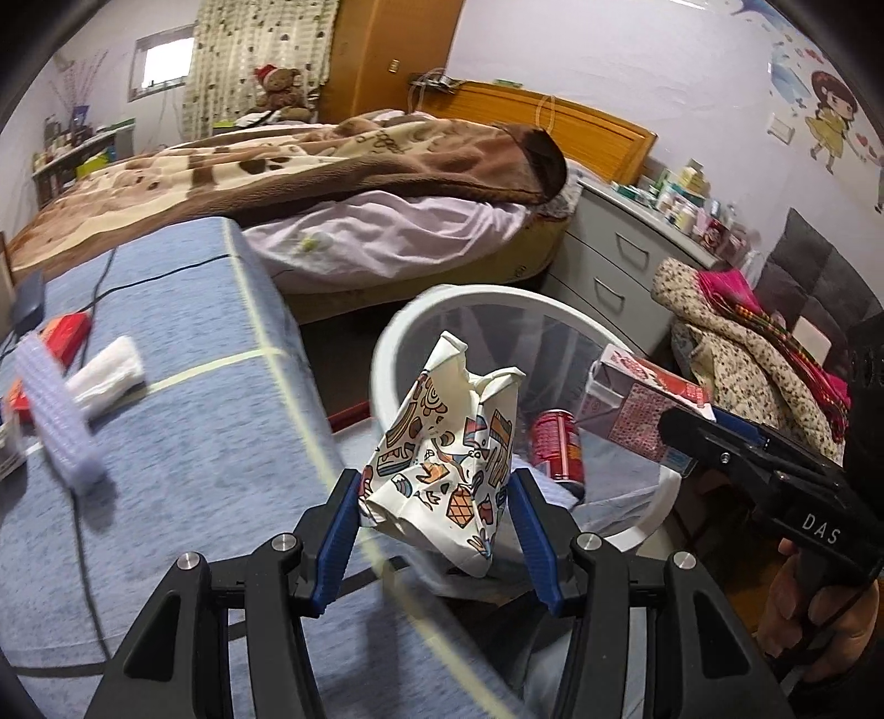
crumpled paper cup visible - Yes.
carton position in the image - x=640, y=404
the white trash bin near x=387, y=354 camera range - 21.7 centimeters.
